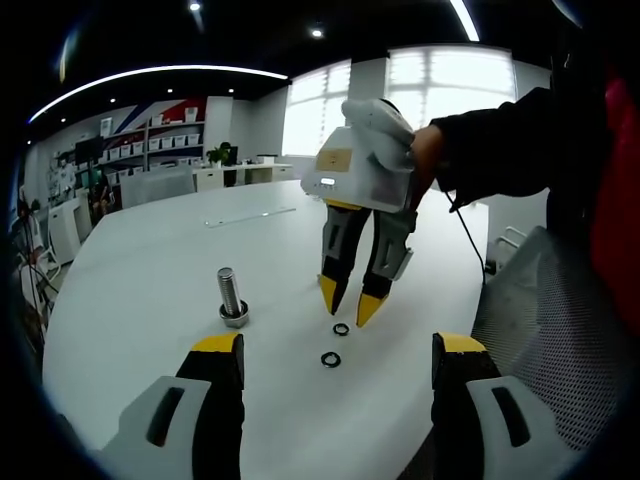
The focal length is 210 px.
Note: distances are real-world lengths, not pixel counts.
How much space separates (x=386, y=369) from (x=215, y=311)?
0.211 meters

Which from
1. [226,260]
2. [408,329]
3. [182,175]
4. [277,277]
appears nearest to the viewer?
[408,329]

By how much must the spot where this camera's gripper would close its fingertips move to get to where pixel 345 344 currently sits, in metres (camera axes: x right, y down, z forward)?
(0.012, 0.048, 0.093)

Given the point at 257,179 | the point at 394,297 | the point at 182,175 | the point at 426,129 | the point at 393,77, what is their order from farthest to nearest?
the point at 257,179
the point at 393,77
the point at 182,175
the point at 394,297
the point at 426,129

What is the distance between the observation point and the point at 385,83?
242.3cm

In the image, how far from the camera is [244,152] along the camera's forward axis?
548.8cm

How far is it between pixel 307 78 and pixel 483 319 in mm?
5048

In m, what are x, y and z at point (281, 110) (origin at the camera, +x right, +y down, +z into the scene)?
(-1.206, -3.246, 4.274)

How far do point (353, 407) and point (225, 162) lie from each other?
4006mm

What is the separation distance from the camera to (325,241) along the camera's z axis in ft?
0.724

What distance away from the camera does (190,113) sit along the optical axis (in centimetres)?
380.4

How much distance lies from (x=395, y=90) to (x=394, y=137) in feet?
10.787

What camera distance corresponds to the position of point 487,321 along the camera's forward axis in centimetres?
23.8

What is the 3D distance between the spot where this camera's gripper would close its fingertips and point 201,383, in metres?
0.080

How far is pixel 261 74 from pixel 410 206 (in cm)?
566.5

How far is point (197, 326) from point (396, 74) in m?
3.530

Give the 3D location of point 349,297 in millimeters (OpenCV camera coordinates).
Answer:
(25, 73, 288)

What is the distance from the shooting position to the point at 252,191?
3.174 feet

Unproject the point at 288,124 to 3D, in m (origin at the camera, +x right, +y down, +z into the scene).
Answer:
(-0.986, -2.765, 4.236)

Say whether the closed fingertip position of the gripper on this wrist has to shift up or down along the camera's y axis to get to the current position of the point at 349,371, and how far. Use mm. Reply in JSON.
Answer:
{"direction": "down", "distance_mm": 63}

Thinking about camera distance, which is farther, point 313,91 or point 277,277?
point 313,91

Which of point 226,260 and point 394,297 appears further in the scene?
point 226,260

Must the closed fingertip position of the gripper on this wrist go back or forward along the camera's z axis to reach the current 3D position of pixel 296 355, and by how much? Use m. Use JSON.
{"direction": "forward", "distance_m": 0.074}

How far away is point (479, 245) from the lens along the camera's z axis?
0.524 meters

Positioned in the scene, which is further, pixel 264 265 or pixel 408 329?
pixel 264 265

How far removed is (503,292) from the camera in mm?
257

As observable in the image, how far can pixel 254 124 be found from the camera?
5.141 metres
